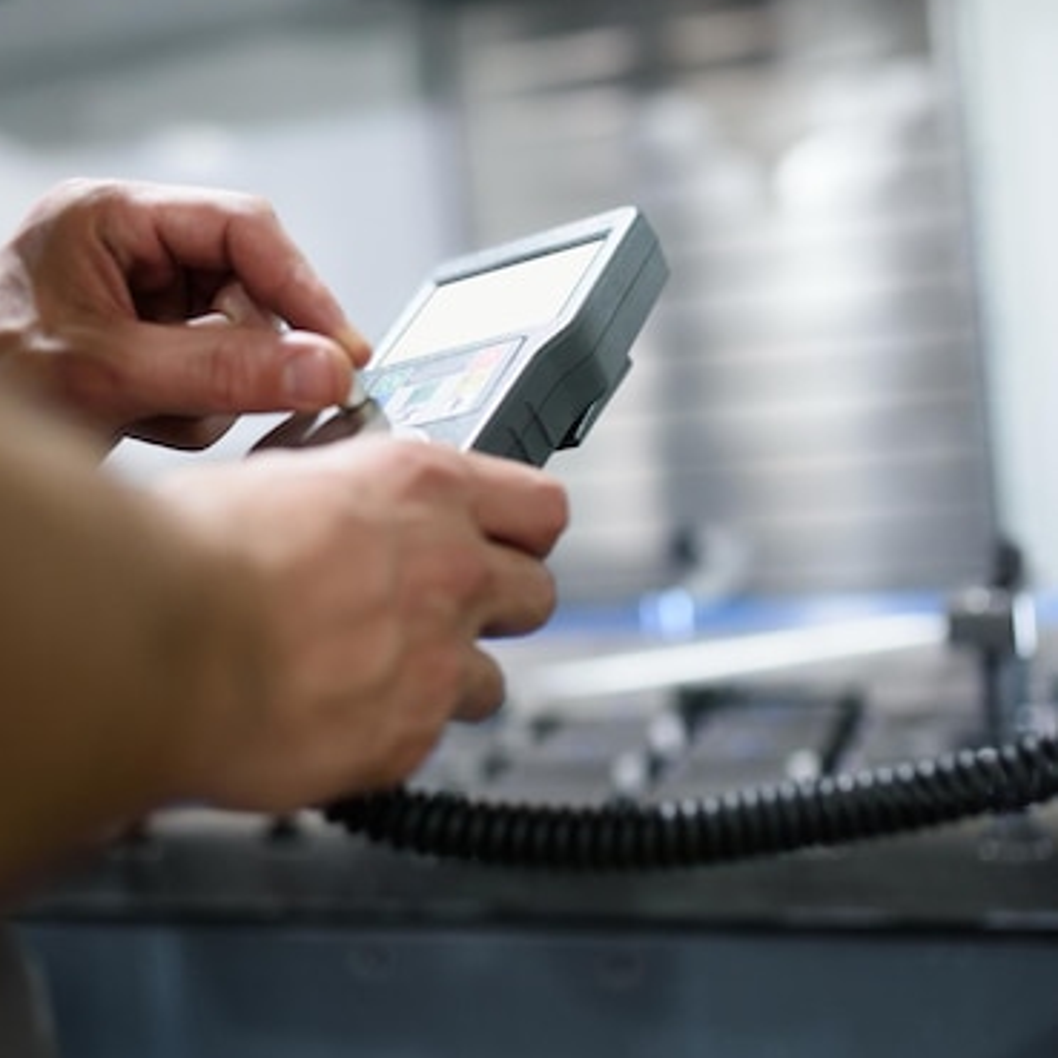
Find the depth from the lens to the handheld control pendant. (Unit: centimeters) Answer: 89.2
